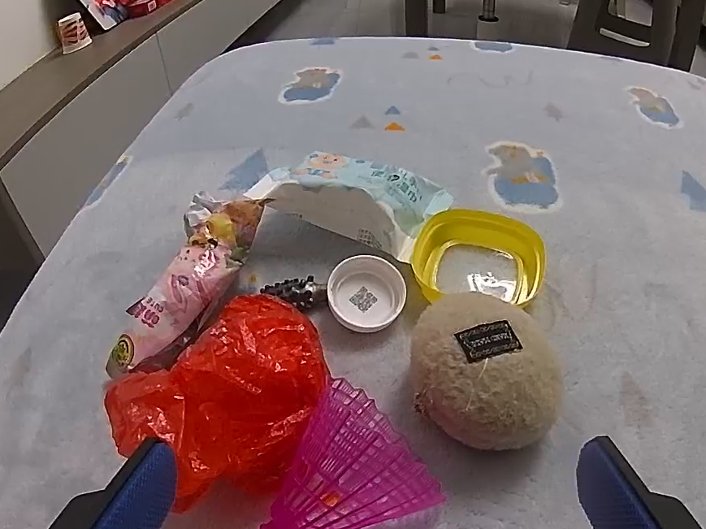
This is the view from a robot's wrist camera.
Q: Moving a pointer leftward across the image, is the pink shuttlecock reached after the felt ball? Return JSON.
A: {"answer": "yes"}
Q: A robot ignoring depth compares the image sizes of the pale wet-wipe pack and the pink shuttlecock. Would it overestimate or underestimate the true size of the pink shuttlecock relative to the pale wet-wipe pack? Return JSON.
A: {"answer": "overestimate"}
Q: Which side of the felt ball do I nudge, right or left, so it ends up closer to the middle of the image? Return JSON.
A: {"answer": "right"}
Q: Pushing a blind up over this picture from the bottom, which disappears first: the pink shuttlecock or the felt ball? Return JSON.
A: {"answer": "the pink shuttlecock"}
Q: Flicking between left and right images of a stereo camera here, which would appear to jump less: the pale wet-wipe pack or the pink shuttlecock? Return JSON.
A: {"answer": "the pale wet-wipe pack"}
